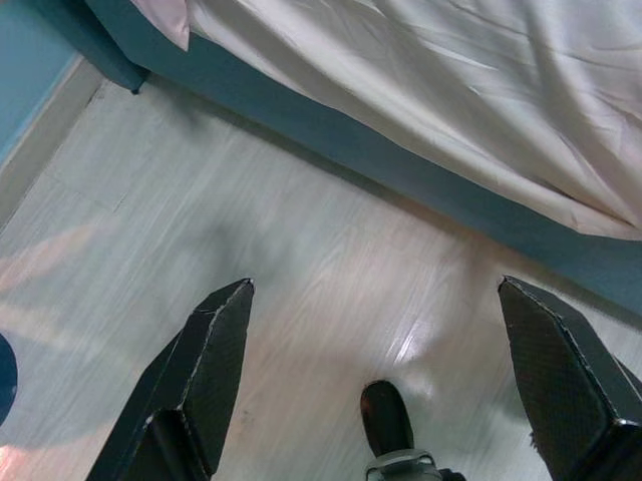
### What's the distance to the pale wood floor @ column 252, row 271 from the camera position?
686 mm

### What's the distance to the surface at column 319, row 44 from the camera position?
328 mm

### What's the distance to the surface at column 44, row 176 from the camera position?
741 mm

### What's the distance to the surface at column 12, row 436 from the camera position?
648 mm

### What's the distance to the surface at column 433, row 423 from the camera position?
632 mm

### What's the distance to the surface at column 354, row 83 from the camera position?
341 mm

